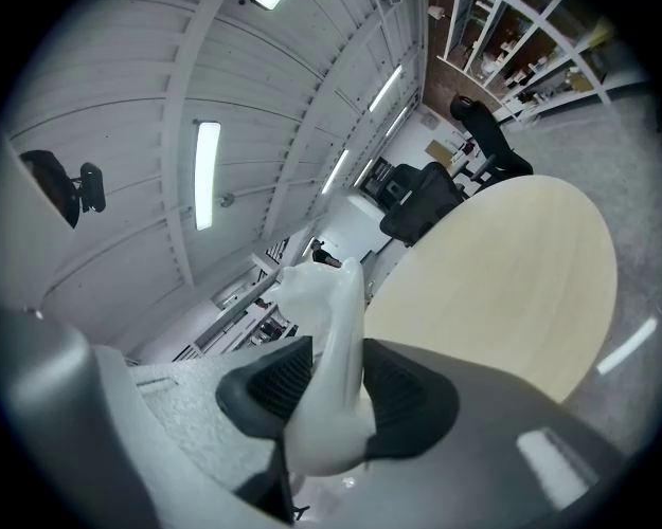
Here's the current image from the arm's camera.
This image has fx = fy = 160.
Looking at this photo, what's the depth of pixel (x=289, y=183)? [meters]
about 2.798 m

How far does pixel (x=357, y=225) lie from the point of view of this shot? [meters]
about 5.249 m

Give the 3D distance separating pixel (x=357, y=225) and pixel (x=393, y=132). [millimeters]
about 3691 mm

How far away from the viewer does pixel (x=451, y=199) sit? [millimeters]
about 713 mm

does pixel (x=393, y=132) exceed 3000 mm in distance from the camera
yes

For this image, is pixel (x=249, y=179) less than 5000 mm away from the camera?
yes

